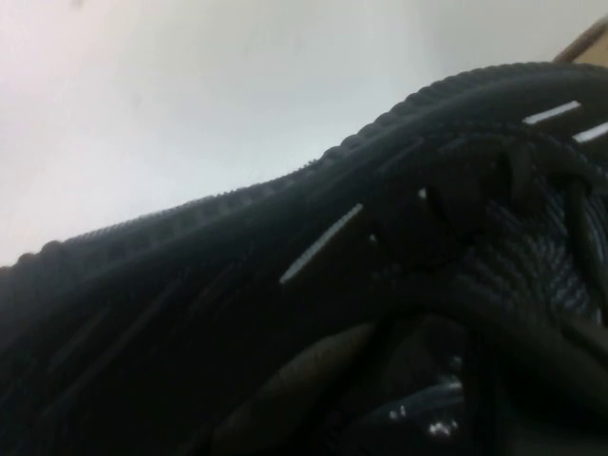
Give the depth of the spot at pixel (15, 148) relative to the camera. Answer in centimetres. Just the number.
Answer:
37.9
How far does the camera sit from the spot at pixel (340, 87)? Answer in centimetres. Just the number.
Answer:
38.9
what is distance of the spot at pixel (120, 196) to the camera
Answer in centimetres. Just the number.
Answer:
37.6
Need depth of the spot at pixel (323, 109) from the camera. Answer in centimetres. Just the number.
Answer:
38.6
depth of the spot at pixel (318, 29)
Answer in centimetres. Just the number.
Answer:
39.4
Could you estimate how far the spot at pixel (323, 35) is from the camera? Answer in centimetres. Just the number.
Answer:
39.3
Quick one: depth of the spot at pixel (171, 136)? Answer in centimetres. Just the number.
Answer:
38.2
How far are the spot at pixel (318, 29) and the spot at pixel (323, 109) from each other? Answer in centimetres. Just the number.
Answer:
5.6
